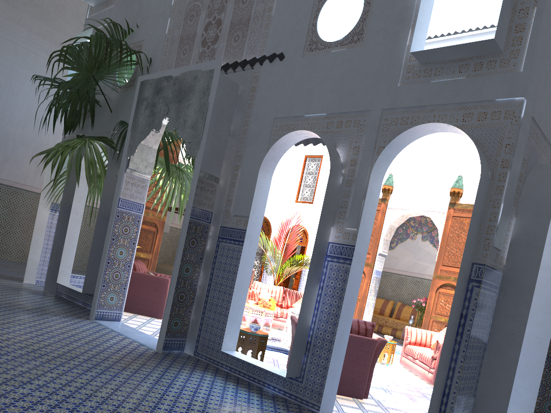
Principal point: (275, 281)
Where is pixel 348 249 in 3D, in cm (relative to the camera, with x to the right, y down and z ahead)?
(47, -21, 305)

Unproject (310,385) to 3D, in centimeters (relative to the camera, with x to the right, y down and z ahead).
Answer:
(23, 69, 312)

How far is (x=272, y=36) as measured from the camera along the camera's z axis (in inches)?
148

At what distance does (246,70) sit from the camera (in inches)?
156

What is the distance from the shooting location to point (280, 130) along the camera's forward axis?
3.59m

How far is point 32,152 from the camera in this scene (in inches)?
336

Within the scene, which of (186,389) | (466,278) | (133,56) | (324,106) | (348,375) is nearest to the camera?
(466,278)

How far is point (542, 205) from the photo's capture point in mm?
2610

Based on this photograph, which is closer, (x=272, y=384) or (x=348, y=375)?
(x=272, y=384)

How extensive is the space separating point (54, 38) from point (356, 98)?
7665 mm

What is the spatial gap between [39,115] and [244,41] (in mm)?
6117

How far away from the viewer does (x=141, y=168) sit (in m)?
4.59

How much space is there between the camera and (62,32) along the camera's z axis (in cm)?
857

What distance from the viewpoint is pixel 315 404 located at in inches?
121

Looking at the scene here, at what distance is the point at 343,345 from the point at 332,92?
5.76ft

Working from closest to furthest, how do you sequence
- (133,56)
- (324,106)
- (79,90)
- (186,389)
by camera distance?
(186,389)
(324,106)
(79,90)
(133,56)

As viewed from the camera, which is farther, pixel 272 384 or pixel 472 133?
pixel 272 384

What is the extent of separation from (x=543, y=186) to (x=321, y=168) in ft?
22.3

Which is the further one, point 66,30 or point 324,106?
point 66,30

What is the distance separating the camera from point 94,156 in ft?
18.0

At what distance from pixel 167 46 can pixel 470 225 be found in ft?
12.5

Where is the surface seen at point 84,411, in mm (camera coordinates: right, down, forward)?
(-911, 621, 2246)

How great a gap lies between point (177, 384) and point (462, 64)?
8.42 ft
